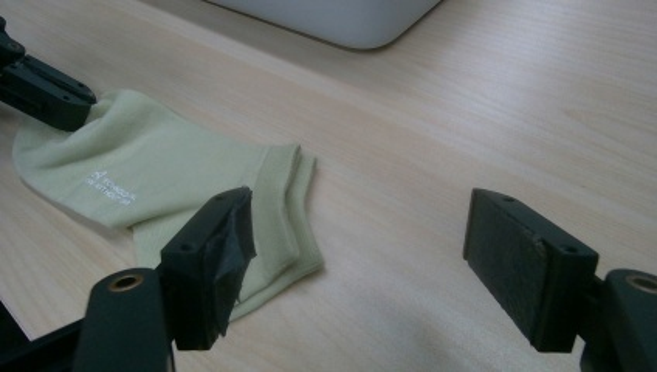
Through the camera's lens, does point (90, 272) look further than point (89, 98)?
No

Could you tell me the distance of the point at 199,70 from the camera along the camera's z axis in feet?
0.831

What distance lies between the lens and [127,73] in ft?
0.848

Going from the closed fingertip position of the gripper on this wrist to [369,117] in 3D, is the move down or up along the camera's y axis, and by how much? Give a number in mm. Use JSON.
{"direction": "up", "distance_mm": 49}

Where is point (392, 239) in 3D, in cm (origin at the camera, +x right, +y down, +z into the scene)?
(3.0, 2.5, 15.8)

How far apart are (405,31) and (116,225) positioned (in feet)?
0.776

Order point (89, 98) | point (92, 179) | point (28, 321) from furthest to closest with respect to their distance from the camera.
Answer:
point (89, 98)
point (92, 179)
point (28, 321)

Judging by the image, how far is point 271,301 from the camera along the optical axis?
14.5 centimetres

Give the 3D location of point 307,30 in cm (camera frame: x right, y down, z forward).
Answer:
(-1.5, -11.8, 25.5)

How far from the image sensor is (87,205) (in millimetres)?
185

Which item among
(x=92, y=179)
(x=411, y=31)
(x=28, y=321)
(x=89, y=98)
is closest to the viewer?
(x=28, y=321)

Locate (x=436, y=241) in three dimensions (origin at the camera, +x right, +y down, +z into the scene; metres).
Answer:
(0.050, 0.026, 0.156)

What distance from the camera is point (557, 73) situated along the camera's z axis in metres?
0.216

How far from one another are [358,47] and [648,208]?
0.187 meters

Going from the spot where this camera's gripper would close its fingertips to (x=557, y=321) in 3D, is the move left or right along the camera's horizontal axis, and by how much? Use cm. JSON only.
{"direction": "right", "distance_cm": 3.8}

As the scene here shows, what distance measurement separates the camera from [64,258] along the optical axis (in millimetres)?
166

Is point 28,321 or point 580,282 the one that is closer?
point 580,282

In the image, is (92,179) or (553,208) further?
(92,179)

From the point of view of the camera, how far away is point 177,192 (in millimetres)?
185

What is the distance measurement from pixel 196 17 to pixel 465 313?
317mm

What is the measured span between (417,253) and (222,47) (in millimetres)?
222

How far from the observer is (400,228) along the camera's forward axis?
0.527ft

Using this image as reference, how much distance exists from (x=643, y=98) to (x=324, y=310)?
221 mm

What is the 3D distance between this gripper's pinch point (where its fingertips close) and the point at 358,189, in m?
0.064

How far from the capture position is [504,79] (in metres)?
0.217

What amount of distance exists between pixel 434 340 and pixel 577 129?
5.76 inches

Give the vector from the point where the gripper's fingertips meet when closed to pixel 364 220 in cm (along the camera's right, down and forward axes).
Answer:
(0.9, 1.1, 5.3)
